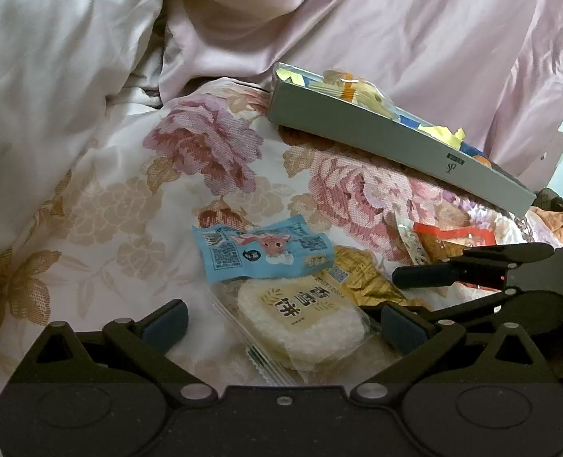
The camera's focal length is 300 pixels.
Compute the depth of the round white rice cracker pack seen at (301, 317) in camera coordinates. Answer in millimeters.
149
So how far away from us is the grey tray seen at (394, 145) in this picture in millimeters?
243
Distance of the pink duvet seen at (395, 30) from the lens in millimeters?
452
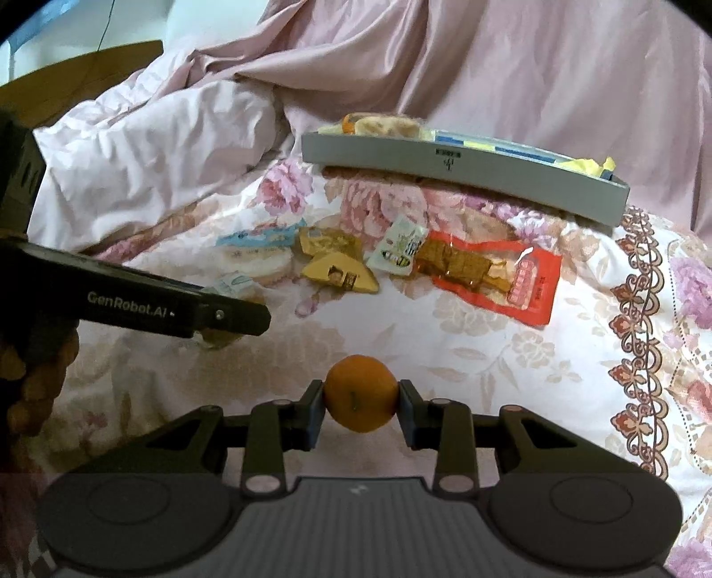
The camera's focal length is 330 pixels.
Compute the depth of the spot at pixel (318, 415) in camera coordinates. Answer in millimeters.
116
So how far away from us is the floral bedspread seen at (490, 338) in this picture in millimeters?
218
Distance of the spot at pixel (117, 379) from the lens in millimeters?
183
